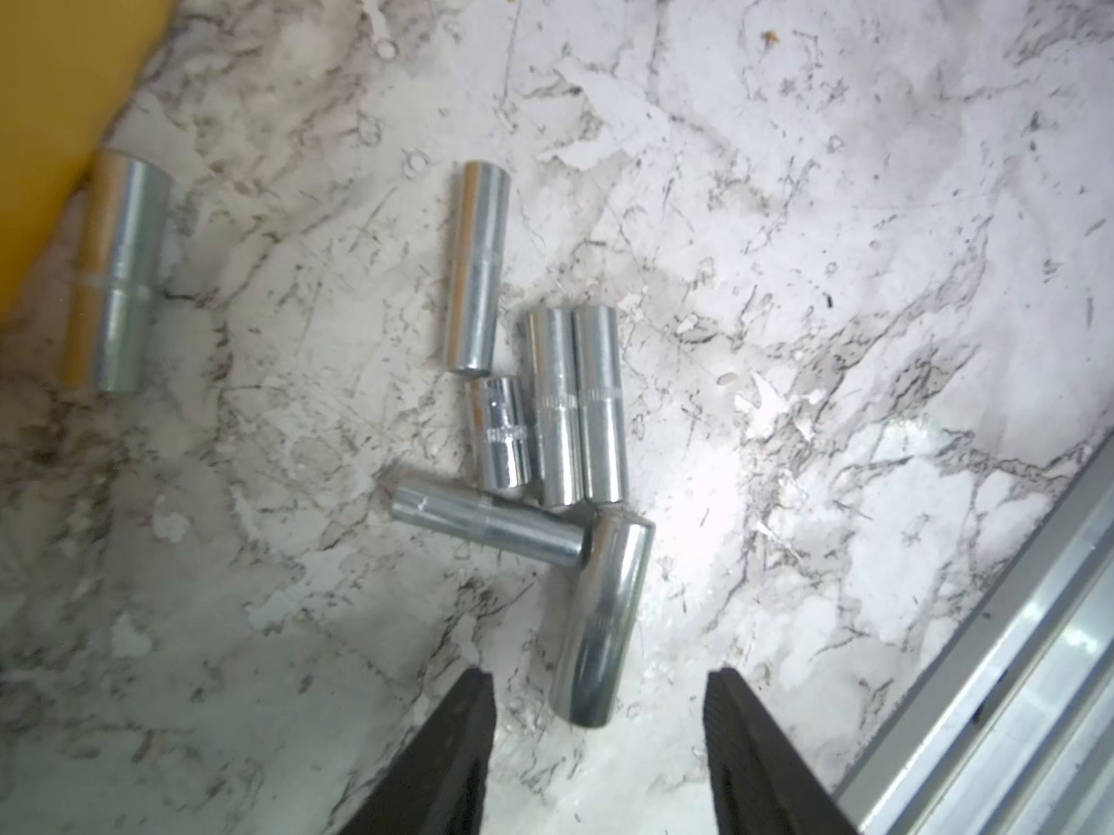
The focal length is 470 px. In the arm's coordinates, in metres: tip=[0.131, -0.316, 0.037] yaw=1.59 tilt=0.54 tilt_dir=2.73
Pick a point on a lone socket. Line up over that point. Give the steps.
Lone socket: at (115, 271)
Spot straight below the gripper: (572, 652)
Offset right in the image ~ -0.092 m
Offset up in the image ~ 0.080 m
Image right, in the arm's axes = (cos(yaw), sin(yaw)) = (cos(1.59), sin(1.59)) = (-0.019, 1.000)
Image up, in the arm's axes = (-sin(yaw), cos(yaw)) = (-1.000, -0.019)
Move = offset right * image right + offset up * image up = -0.092 * (-0.019, 1.000) + 0.080 * (-1.000, -0.019) = (-0.078, -0.094) m
Target = tip + move = (0.131, -0.316) + (-0.078, -0.094) = (0.053, -0.410) m
Distance to move = sqrt((-0.078)**2 + (-0.094)**2) = 0.122 m
Lined up to begin with (within 0.02 m)? 0.122 >= 0.02, so no
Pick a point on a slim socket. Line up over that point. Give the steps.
Slim socket: at (477, 266)
Spot straight below the gripper: (572, 652)
Offset right in the image ~ -0.022 m
Offset up in the image ~ 0.084 m
Image right, in the arm's axes = (cos(yaw), sin(yaw)) = (cos(1.59), sin(1.59)) = (-0.019, 1.000)
Image up, in the arm's axes = (-sin(yaw), cos(yaw)) = (-1.000, -0.019)
Move = offset right * image right + offset up * image up = -0.022 * (-0.019, 1.000) + 0.084 * (-1.000, -0.019) = (-0.084, -0.024) m
Target = tip + move = (0.131, -0.316) + (-0.084, -0.024) = (0.047, -0.340) m
Distance to move = sqrt((-0.084)**2 + (-0.024)**2) = 0.087 m
Lined up to begin with (within 0.02 m)? 0.087 >= 0.02, so no
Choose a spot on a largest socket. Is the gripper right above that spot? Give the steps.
Largest socket: at (603, 614)
Spot straight below the gripper: (572, 652)
Offset right in the image ~ 0.007 m
Offset up in the image ~ 0.008 m
Image right, in the arm's axes = (cos(yaw), sin(yaw)) = (cos(1.59), sin(1.59)) = (-0.019, 1.000)
Image up, in the arm's axes = (-sin(yaw), cos(yaw)) = (-1.000, -0.019)
Move = offset right * image right + offset up * image up = 0.007 * (-0.019, 1.000) + 0.008 * (-1.000, -0.019) = (-0.008, 0.007) m
Target = tip + move = (0.131, -0.316) + (-0.008, 0.007) = (0.123, -0.309) m
Distance to move = sqrt((-0.008)**2 + 0.007**2) = 0.011 m
Lined up (within 0.02 m)? 0.011 < 0.02, so yes
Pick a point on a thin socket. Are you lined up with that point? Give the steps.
Thin socket: at (487, 529)
Spot straight below the gripper: (572, 652)
Offset right in the image ~ -0.019 m
Offset up in the image ~ 0.027 m
Image right, in the arm's axes = (cos(yaw), sin(yaw)) = (cos(1.59), sin(1.59)) = (-0.019, 1.000)
Image up, in the arm's axes = (-sin(yaw), cos(yaw)) = (-1.000, -0.019)
Move = offset right * image right + offset up * image up = -0.019 * (-0.019, 1.000) + 0.027 * (-1.000, -0.019) = (-0.027, -0.020) m
Target = tip + move = (0.131, -0.316) + (-0.027, -0.020) = (0.104, -0.336) m
Distance to move = sqrt((-0.027)**2 + (-0.020)**2) = 0.034 m
Lined up (within 0.02 m)? 0.034 >= 0.02, so no
